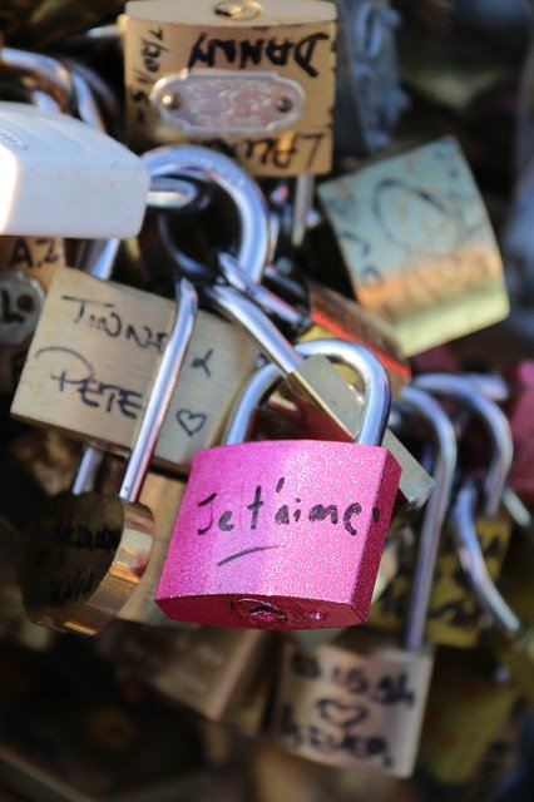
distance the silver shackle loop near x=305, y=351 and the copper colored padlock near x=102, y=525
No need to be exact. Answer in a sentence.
I'd say 5 cm.
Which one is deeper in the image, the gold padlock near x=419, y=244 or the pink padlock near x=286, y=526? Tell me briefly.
The gold padlock, I'd say.
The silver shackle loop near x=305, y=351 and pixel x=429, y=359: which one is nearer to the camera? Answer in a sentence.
The nearer one is the silver shackle loop near x=305, y=351.
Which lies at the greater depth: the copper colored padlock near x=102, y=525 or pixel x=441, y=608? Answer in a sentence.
I'd go with pixel x=441, y=608.
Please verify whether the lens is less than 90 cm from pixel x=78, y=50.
yes
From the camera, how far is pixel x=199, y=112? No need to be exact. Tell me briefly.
39 cm.
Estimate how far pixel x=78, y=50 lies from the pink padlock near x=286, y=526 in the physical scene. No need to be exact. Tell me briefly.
~15 cm
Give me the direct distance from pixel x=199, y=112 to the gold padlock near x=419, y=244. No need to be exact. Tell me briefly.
7 cm or so.
